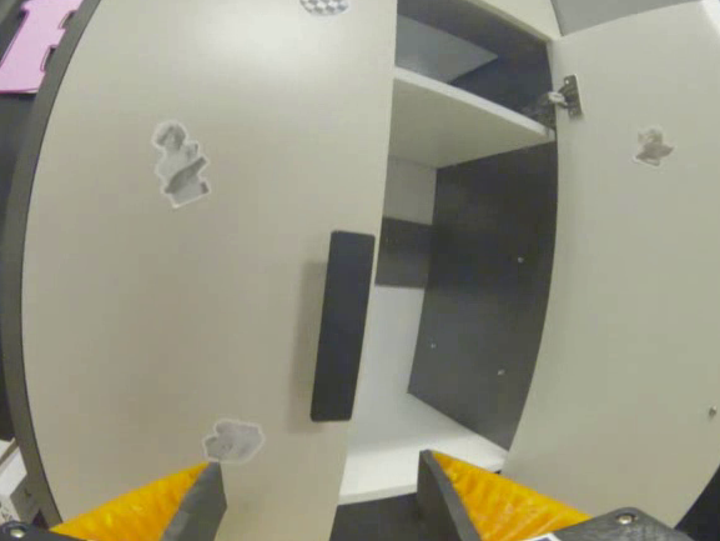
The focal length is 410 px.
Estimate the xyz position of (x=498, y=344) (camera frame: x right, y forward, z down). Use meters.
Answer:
(0.189, 0.509, 0.112)

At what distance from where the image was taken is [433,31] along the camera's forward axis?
1.411ft

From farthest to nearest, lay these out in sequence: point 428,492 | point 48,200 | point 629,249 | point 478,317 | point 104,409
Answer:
1. point 478,317
2. point 629,249
3. point 104,409
4. point 48,200
5. point 428,492

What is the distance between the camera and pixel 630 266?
12.98 inches

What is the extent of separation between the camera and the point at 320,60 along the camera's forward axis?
271 mm

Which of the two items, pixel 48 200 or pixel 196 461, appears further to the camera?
pixel 196 461

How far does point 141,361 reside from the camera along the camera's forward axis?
23.5 centimetres

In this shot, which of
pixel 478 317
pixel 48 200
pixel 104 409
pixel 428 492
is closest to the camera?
pixel 428 492

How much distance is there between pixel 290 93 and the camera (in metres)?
0.26

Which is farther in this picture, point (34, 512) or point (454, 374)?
point (454, 374)

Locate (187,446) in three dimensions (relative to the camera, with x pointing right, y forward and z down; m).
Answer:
(-0.125, 0.251, 0.151)

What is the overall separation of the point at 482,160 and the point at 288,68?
38.1cm

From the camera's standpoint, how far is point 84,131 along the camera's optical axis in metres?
0.20

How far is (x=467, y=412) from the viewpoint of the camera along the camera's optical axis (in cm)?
54.4

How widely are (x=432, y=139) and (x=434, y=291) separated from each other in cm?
28.2

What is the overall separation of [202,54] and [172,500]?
302 mm

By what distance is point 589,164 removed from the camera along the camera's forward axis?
0.38 m

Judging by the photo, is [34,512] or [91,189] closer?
[91,189]

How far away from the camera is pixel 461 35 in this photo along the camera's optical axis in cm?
42.1

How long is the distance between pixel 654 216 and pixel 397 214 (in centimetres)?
40.9

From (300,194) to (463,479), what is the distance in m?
0.23

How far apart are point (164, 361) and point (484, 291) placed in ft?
1.43

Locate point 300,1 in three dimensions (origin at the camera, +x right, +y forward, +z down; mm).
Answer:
(-42, 259, -254)
